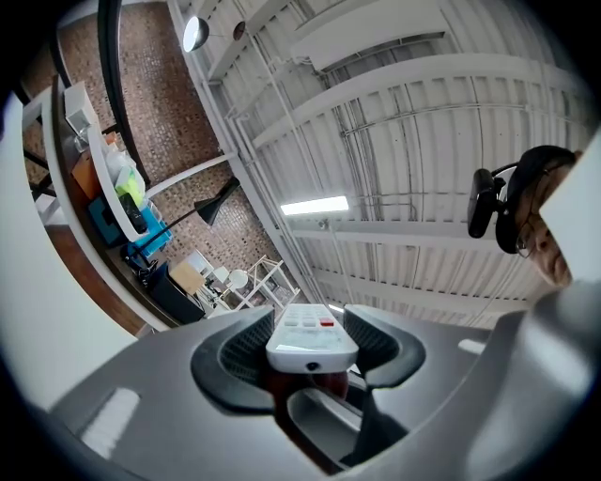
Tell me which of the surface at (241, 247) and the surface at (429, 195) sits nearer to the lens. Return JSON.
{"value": "surface at (429, 195)"}
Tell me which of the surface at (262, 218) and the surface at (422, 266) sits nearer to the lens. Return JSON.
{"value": "surface at (422, 266)"}
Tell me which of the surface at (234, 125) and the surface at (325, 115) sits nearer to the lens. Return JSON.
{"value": "surface at (325, 115)"}
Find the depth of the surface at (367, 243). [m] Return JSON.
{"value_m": 2.52}
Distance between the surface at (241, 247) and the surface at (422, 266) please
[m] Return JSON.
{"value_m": 3.38}
